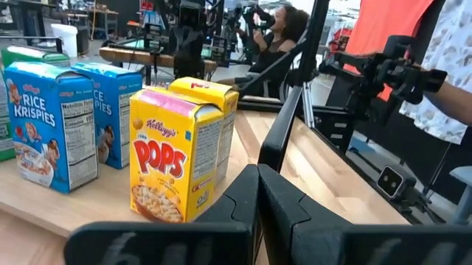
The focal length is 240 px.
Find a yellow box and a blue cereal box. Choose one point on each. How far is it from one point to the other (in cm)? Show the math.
Yellow box: pixel (175, 121), depth ≈ 19.1 cm
Blue cereal box: pixel (49, 90), depth ≈ 22.1 cm
Offset across the image ≈ 13.0 cm
Depth offset = 22.1 - 19.1 = 3.0 cm
Straight-line distance = √(offset across the image² + depth offset²) = √(13.0² + 3.0²) = 13.3 cm
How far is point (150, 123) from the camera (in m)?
0.204
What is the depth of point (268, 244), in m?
0.083
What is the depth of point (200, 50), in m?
0.560
